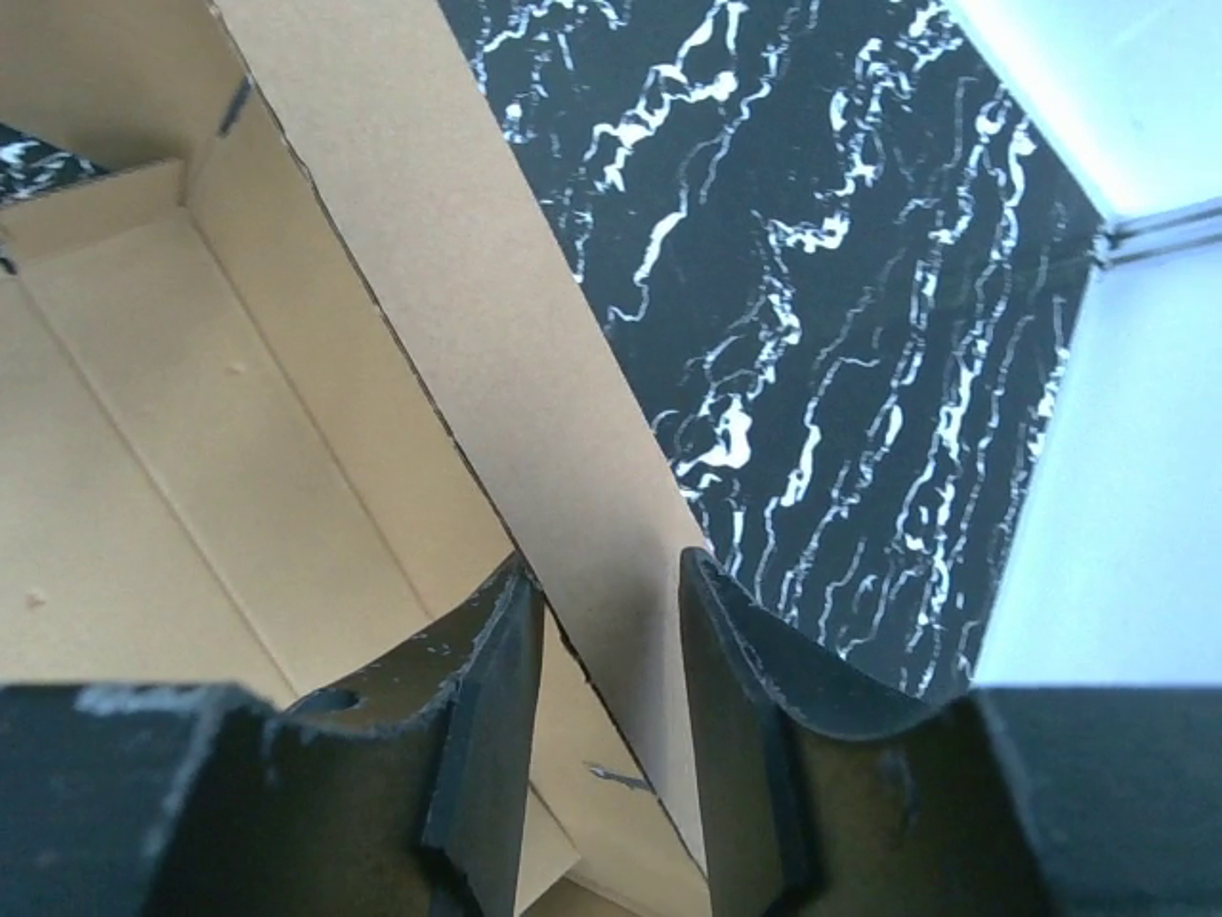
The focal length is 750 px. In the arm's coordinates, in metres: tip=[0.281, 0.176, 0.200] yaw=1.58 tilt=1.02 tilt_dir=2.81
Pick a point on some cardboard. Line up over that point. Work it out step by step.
Cardboard: pixel (239, 491)
Spot straight below the gripper: (609, 564)
Offset right in the picture ≈ -0.061 m
Offset up in the picture ≈ 0.019 m
Picture right, in the arm's axes = (cos(yaw), sin(yaw)) = (cos(1.58), sin(1.58)) = (-0.009, 1.000)
Picture up, in the arm's axes = (-sin(yaw), cos(yaw)) = (-1.000, -0.009)
Move = offset right · picture right + offset up · picture up = -0.061 · (-0.009, 1.000) + 0.019 · (-1.000, -0.009) = (-0.018, -0.061) m
New position = tip + move = (0.281, 0.176) + (-0.018, -0.061) = (0.263, 0.115) m
Distance to move = √((-0.018)² + (-0.061)²) = 0.064 m
Lined up already (within 0.02 m)? 0.064 ≥ 0.02, so no
